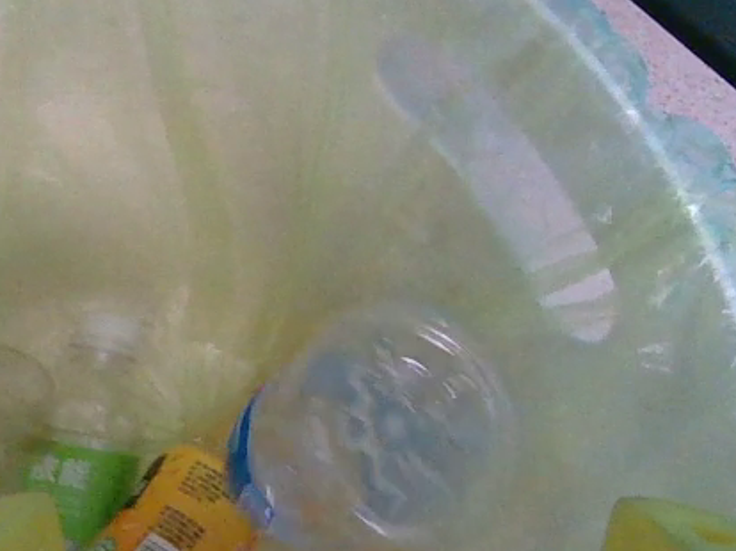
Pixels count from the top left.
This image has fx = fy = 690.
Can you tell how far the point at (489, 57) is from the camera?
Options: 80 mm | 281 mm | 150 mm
150 mm
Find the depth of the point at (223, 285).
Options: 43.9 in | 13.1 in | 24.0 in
13.1 in
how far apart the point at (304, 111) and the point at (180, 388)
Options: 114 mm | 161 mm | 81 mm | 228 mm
228 mm
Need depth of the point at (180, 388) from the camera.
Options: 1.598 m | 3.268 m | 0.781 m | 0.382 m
0.382 m
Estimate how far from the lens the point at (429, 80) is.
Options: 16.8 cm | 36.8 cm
16.8 cm
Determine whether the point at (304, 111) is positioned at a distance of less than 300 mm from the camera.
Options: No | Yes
Yes
